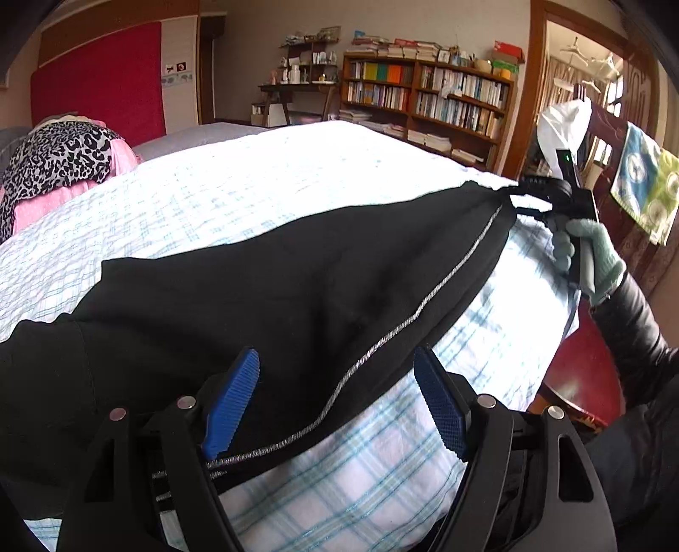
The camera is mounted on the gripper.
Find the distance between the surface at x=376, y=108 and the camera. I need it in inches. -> around 81.1 in
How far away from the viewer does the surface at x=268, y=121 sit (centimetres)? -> around 293.4 cm
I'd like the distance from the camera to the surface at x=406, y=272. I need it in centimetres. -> around 21.4 cm
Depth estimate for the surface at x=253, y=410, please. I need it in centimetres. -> around 13.4 cm
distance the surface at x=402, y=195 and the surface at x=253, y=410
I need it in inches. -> around 15.9 in
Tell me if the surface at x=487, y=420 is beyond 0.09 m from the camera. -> no
